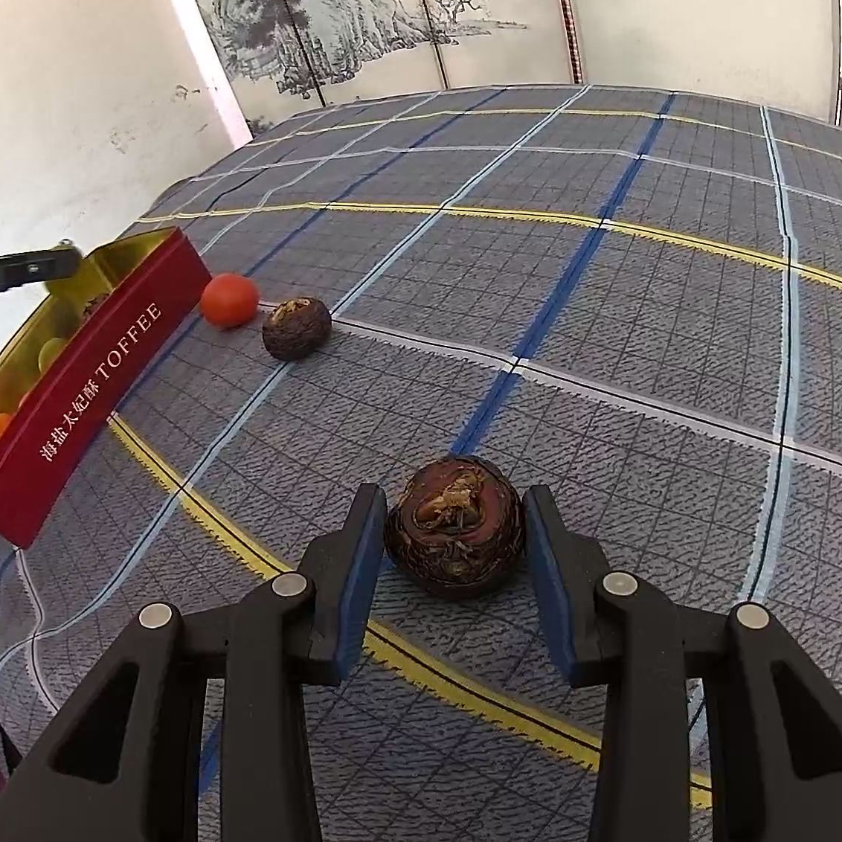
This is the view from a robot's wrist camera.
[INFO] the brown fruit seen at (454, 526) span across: 3.5 centimeters.
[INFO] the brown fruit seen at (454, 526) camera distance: 10.7 centimeters.
